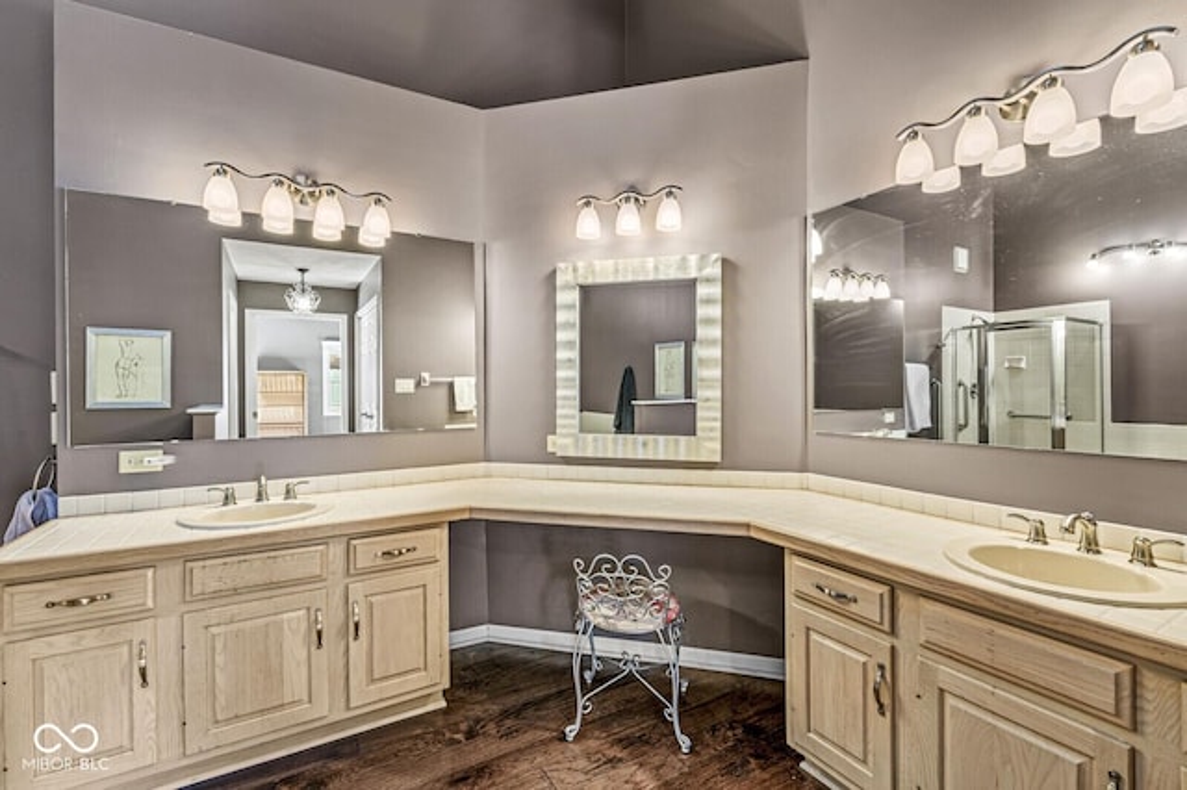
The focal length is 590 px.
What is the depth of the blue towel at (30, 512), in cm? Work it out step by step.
Endpoints: (3, 536), (58, 507)
Actual size ≈ 22.6 cm
Size in pixels = √((58 - 3)² + (536 - 507)²) = 62 px
Distance = focal length × actual size / size in pixels = 590 × 22.6 / 62 = 215.1 cm
